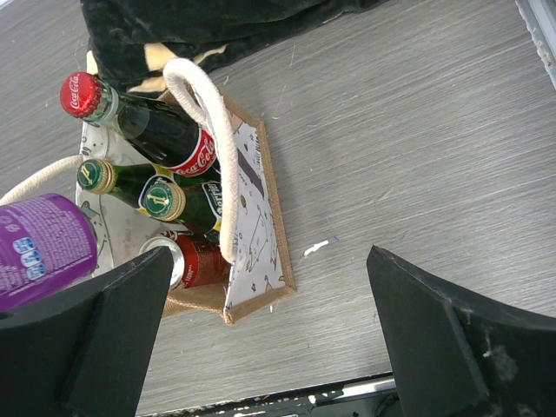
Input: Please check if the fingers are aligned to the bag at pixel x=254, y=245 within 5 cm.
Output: No.
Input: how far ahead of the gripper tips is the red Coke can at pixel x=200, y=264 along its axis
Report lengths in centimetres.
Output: 9.4 cm.
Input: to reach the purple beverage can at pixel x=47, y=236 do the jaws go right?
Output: No.
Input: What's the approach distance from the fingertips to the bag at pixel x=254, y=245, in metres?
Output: 0.091 m.
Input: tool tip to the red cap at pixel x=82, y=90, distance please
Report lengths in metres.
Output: 0.151 m.
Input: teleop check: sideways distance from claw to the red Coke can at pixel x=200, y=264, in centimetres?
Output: 6.9 cm left.
